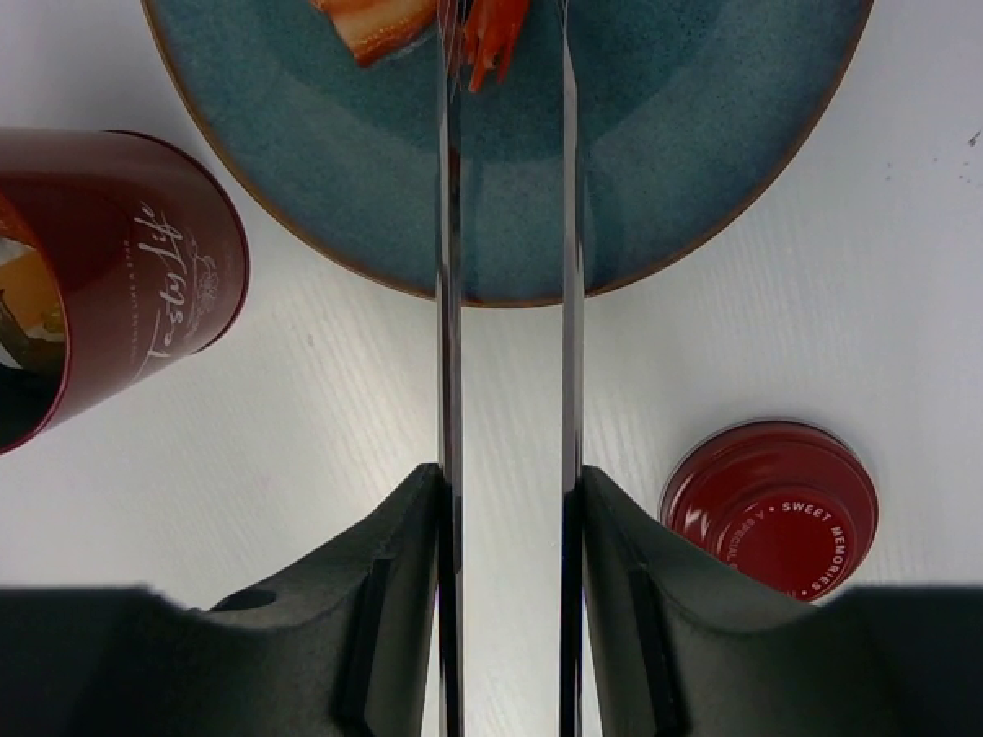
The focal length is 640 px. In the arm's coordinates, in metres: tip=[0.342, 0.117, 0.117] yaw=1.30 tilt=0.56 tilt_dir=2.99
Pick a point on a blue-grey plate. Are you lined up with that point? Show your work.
Blue-grey plate: pixel (703, 93)
Going straight down, the gripper lands at: (533, 362)
Offset right in the image ≈ 0.055 m
Offset up in the image ≈ 0.093 m
Image right, in the arm's axes = (cos(yaw), sin(yaw)) = (cos(1.30), sin(1.30)) = (0.267, 0.964)
Image up, in the arm's axes = (-sin(yaw), cos(yaw)) = (-0.964, 0.267)
Move = offset right × image right + offset up × image up = 0.055 × (0.267, 0.964) + 0.093 × (-0.964, 0.267) = (-0.075, 0.078) m
Target = tip + move = (0.342, 0.117) + (-0.075, 0.078) = (0.267, 0.195) m
Length of the move = √((-0.075)² + 0.078²) = 0.108 m
Lined up (within 0.02 m)? 0.108 ≥ 0.02, so no
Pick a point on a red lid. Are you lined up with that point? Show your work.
Red lid: pixel (773, 496)
Going straight down, the gripper lands at: (533, 362)
Offset right in the image ≈ 0.090 m
Offset up in the image ≈ -0.044 m
Image right, in the arm's axes = (cos(yaw), sin(yaw)) = (cos(1.30), sin(1.30)) = (0.267, 0.964)
Image up, in the arm's axes = (-sin(yaw), cos(yaw)) = (-0.964, 0.267)
Move = offset right × image right + offset up × image up = 0.090 × (0.267, 0.964) + (-0.044) × (-0.964, 0.267) = (0.066, 0.075) m
Target = tip + move = (0.342, 0.117) + (0.066, 0.075) = (0.408, 0.192) m
Length of the move = √(0.066² + 0.075²) = 0.100 m
Lined up (within 0.02 m)? 0.100 ≥ 0.02, so no
